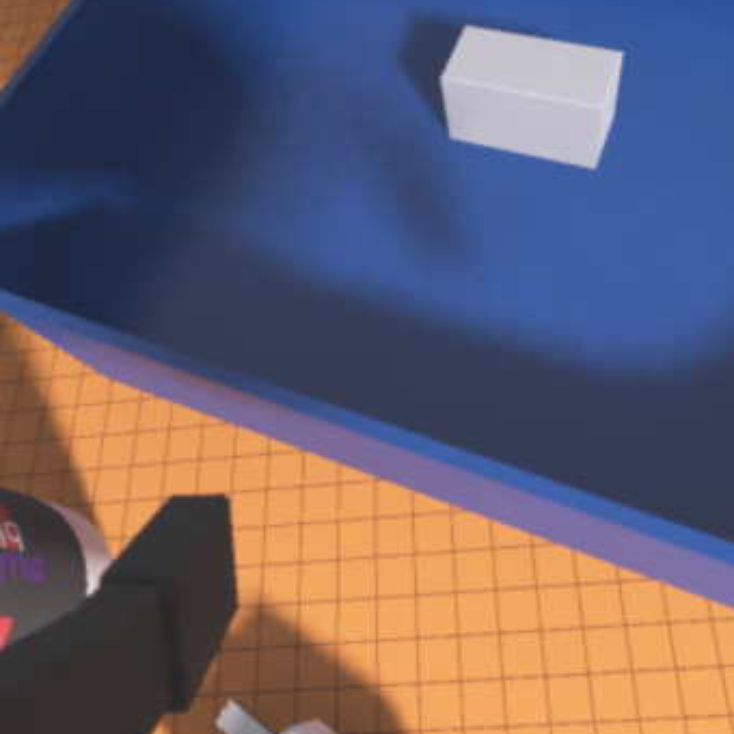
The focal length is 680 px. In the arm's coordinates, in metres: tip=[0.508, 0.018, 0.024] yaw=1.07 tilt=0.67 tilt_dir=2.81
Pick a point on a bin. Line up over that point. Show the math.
Bin: pixel (665, 303)
Going straight down, the gripper lands at: (517, 599)
Gap right in the image ≈ 0.051 m
Gap up in the image ≈ 0.088 m
Image right, in the arm's axes = (cos(yaw), sin(yaw)) = (cos(1.07), sin(1.07)) = (0.480, 0.877)
Image up, in the arm's axes = (-sin(yaw), cos(yaw)) = (-0.877, 0.480)
Move = gap right × image right + gap up × image up = 0.051 × (0.480, 0.877) + 0.088 × (-0.877, 0.480) = (-0.053, 0.087) m
Goal = tip + move = (0.508, 0.018) + (-0.053, 0.087) = (0.455, 0.105) m
Length of the move = √((-0.053)² + 0.087²) = 0.102 m
Lined up to begin with (within 0.02 m)? 0.102 ≥ 0.02, so no
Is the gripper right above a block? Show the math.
Block: pixel (532, 96)
Going straight down, the gripper lands at: (517, 599)
Gap right in the image ≈ 0.011 m
Gap up in the image ≈ 0.150 m
Image right, in the arm's axes = (cos(yaw), sin(yaw)) = (cos(1.07), sin(1.07)) = (0.480, 0.877)
Image up, in the arm's axes = (-sin(yaw), cos(yaw)) = (-0.877, 0.480)
Move = gap right × image right + gap up × image up = 0.011 × (0.480, 0.877) + 0.150 × (-0.877, 0.480) = (-0.126, 0.082) m
Goal = tip + move = (0.508, 0.018) + (-0.126, 0.082) = (0.382, 0.100) m
Length of the move = √((-0.126)² + 0.082²) = 0.150 m
Lined up (within 0.02 m)? 0.150 ≥ 0.02, so no
